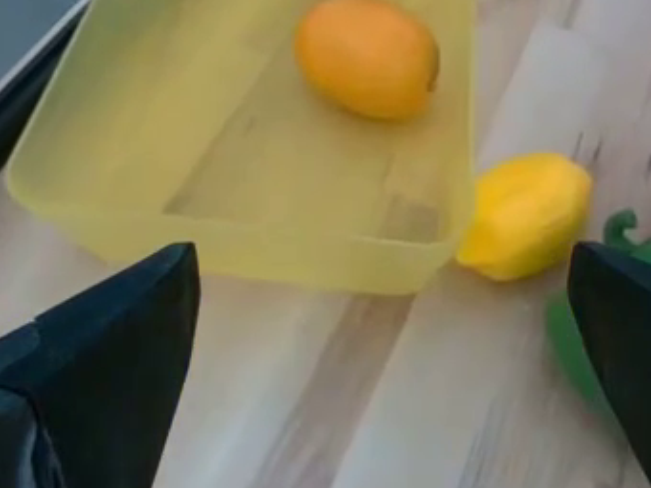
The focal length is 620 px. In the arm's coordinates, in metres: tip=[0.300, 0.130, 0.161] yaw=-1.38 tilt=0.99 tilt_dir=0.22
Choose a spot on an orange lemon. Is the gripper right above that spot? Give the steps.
Orange lemon: at (366, 58)
Spot straight below the gripper: (370, 470)
Gap right in the picture ≈ 0.004 m
Gap up in the picture ≈ 0.171 m
Picture right, in the arm's axes = (cos(yaw), sin(yaw)) = (cos(-1.38), sin(-1.38)) = (0.190, -0.982)
Picture up, in the arm's axes = (-sin(yaw), cos(yaw)) = (0.982, 0.190)
Move = gap right * picture right + gap up * picture up = 0.004 * (0.190, -0.982) + 0.171 * (0.982, 0.190) = (0.169, 0.029) m
New position = tip + move = (0.300, 0.130) + (0.169, 0.029) = (0.469, 0.159) m
Distance to move = sqrt(0.169^2 + 0.029^2) = 0.171 m
Lined up (within 0.02 m)? 0.171 >= 0.02, so no
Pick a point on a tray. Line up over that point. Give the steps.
Tray: at (265, 44)
Spot straight below the gripper: (370, 470)
Gap right in the picture ≈ -0.055 m
Gap up in the picture ≈ 0.233 m
Picture right, in the arm's axes = (cos(yaw), sin(yaw)) = (cos(-1.38), sin(-1.38)) = (0.190, -0.982)
Picture up, in the arm's axes = (-sin(yaw), cos(yaw)) = (0.982, 0.190)
Move = gap right * picture right + gap up * picture up = -0.055 * (0.190, -0.982) + 0.233 * (0.982, 0.190) = (0.218, 0.098) m
New position = tip + move = (0.300, 0.130) + (0.218, 0.098) = (0.518, 0.228) m
Distance to move = sqrt(0.218^2 + 0.098^2) = 0.239 m
Lined up before the move (within 0.02 m)? 0.239 >= 0.02, so no
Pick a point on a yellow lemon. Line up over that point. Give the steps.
Yellow lemon: at (523, 215)
Spot straight below the gripper: (370, 470)
Gap right in the picture ≈ 0.065 m
Gap up in the picture ≈ 0.086 m
Picture right, in the arm's axes = (cos(yaw), sin(yaw)) = (cos(-1.38), sin(-1.38)) = (0.190, -0.982)
Picture up, in the arm's axes = (-sin(yaw), cos(yaw)) = (0.982, 0.190)
Move = gap right * picture right + gap up * picture up = 0.065 * (0.190, -0.982) + 0.086 * (0.982, 0.190) = (0.097, -0.047) m
New position = tip + move = (0.300, 0.130) + (0.097, -0.047) = (0.397, 0.083) m
Distance to move = sqrt(0.097^2 + (-0.047)^2) = 0.108 m
Lined up before the move (within 0.02 m)? 0.108 >= 0.02, so no
